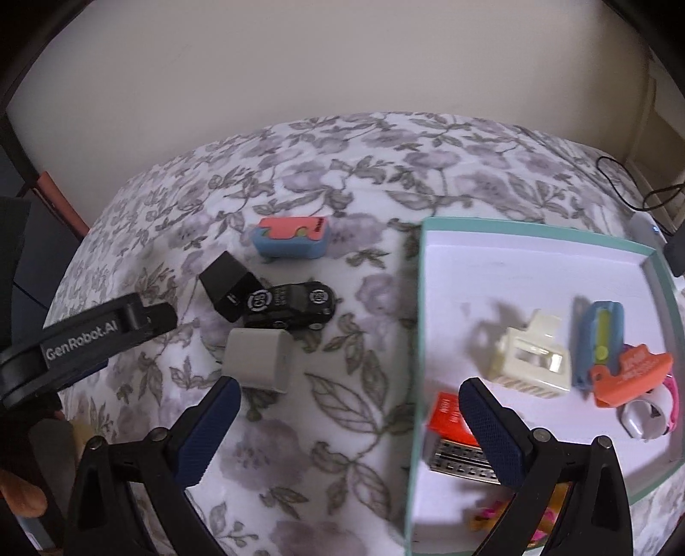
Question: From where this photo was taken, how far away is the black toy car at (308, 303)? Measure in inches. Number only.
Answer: 7.4

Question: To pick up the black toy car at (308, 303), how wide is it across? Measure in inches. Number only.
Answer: 1.3

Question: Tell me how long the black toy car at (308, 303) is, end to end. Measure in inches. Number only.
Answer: 2.6

